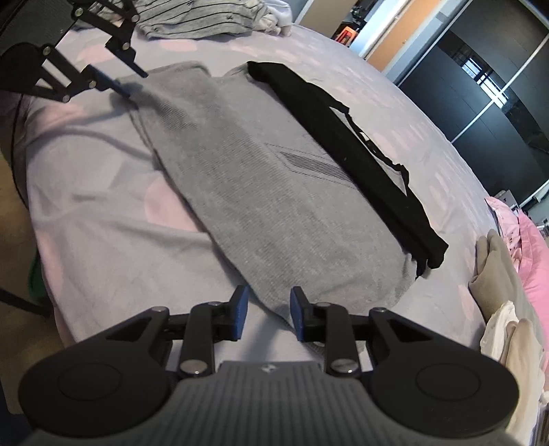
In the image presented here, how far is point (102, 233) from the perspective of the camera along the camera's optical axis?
0.160 m

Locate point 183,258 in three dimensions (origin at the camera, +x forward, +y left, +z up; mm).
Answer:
(180, 67, -22)

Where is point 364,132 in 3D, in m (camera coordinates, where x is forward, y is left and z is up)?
(0.468, -0.185, 0.195)

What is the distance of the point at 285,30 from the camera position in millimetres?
662

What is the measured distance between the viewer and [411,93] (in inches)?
69.43

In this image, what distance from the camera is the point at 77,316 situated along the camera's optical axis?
12.5cm

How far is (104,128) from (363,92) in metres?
0.717

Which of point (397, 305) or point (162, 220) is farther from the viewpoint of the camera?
point (397, 305)

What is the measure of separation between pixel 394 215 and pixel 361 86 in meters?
0.622

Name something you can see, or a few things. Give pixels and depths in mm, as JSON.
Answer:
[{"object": "striped garment", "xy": [192, 20], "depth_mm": 369}, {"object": "lilac bed sheet", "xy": [102, 205], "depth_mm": 171}, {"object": "grey garment", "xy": [274, 205], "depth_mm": 232}, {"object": "black garment", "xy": [360, 147], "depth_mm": 362}]

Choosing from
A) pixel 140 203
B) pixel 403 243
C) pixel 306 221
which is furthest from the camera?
pixel 403 243

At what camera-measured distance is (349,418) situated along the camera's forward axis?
0.122 ft

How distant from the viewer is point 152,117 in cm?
22.8

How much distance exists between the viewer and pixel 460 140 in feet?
5.368

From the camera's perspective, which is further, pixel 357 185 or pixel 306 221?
pixel 357 185

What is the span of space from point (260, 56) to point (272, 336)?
0.531 metres

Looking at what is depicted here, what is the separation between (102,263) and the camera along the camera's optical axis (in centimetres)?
15.0

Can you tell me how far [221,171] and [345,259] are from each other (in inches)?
5.60
